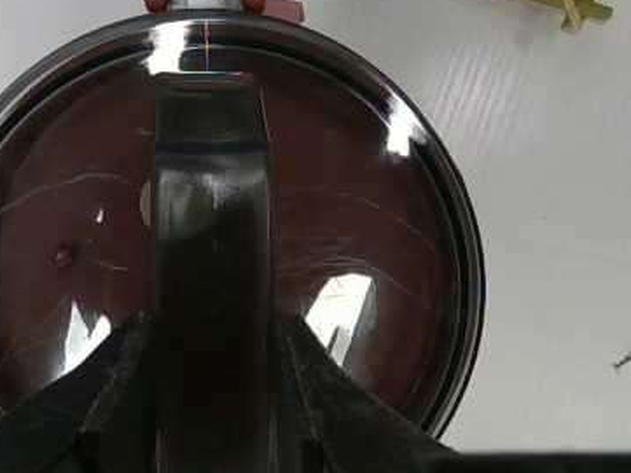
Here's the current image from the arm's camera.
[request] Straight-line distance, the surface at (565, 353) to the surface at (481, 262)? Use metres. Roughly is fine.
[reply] roughly 0.23 m
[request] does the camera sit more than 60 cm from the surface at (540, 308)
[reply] no
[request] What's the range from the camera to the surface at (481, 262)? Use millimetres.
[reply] Depth: 182 mm.
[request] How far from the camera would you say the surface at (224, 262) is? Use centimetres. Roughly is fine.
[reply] Maybe 13 cm.
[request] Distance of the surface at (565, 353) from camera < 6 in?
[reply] no
